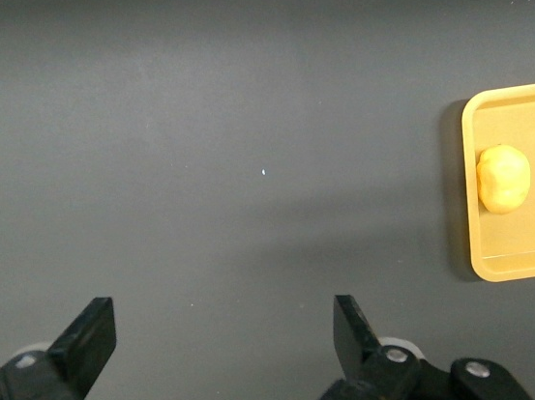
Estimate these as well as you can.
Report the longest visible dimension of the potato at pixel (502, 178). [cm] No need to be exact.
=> Roughly 9 cm.
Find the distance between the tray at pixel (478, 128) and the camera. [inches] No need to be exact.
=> 20 in from the camera.
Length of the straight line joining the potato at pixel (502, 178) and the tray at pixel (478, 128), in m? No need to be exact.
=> Approximately 0.08 m.
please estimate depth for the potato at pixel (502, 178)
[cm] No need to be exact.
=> The depth is 48 cm.
